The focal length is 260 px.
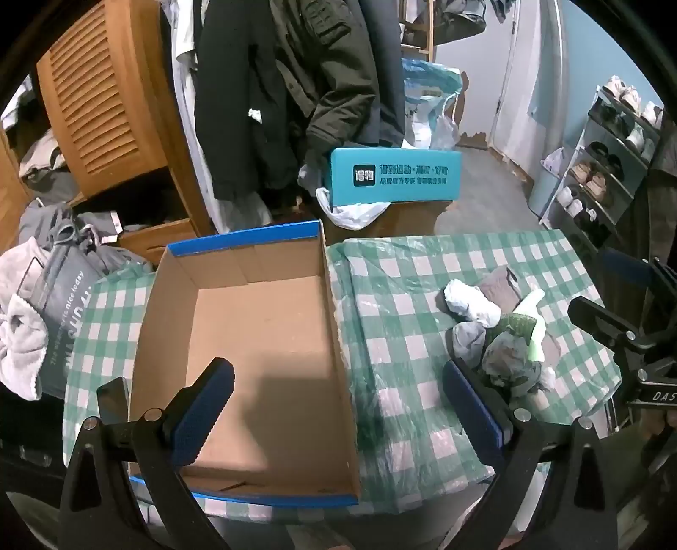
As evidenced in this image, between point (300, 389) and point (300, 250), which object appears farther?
point (300, 250)

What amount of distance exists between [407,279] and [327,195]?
298 millimetres

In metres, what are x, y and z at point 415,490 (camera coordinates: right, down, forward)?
(0.089, 0.233, 0.216)

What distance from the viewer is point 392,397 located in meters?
0.288

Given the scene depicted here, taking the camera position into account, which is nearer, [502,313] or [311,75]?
[502,313]

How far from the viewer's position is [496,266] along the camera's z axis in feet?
1.396

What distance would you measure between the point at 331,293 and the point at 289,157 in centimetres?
44.9

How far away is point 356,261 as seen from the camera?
0.403m

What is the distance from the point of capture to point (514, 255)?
1.434 ft

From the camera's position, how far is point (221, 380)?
0.090 meters

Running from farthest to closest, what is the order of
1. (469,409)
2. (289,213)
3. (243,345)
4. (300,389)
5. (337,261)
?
(289,213), (337,261), (243,345), (300,389), (469,409)

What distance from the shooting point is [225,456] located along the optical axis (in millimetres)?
249

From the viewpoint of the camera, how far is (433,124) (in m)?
0.532

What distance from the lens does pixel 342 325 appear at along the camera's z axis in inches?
13.75

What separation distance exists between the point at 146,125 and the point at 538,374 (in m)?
0.934

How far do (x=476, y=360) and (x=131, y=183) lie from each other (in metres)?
1.167

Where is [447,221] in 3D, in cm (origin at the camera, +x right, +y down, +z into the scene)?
(48.0, -27.6, 103.5)

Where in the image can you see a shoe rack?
[601,169]
